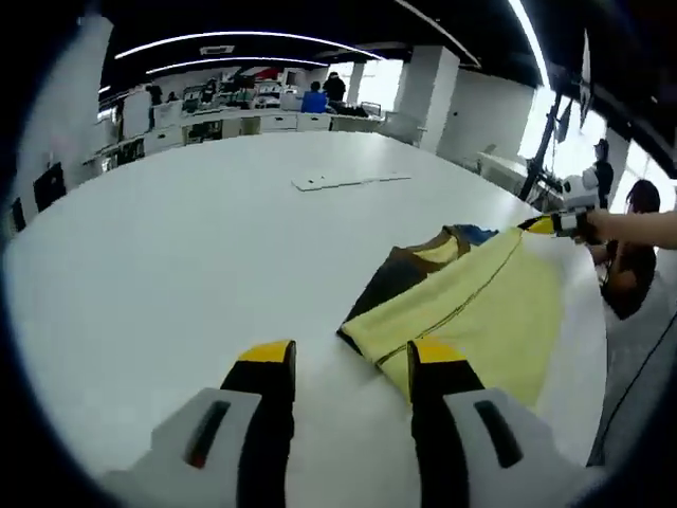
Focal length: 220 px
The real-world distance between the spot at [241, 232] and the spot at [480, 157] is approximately 2423 mm.
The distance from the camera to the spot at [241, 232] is 254 mm.
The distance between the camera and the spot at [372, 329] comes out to 160 mm.
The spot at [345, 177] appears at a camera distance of 443 mm.
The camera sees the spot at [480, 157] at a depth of 1902 mm.
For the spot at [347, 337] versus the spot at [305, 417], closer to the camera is the spot at [305, 417].
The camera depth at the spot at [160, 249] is 206 mm.
